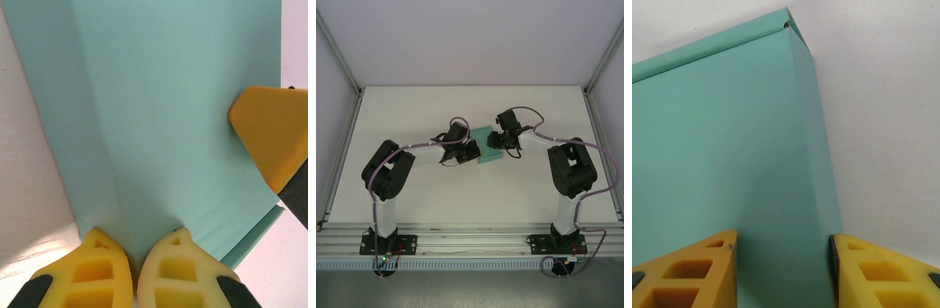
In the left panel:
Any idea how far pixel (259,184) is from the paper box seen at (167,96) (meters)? 0.086 meters
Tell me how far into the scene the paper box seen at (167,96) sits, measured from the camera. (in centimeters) 7.6 centimeters
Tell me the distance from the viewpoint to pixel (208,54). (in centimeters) 8.6 centimeters
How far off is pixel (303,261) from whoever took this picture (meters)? 0.352 meters
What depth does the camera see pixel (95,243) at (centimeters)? 8.2 centimeters
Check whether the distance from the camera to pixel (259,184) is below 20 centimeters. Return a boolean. true
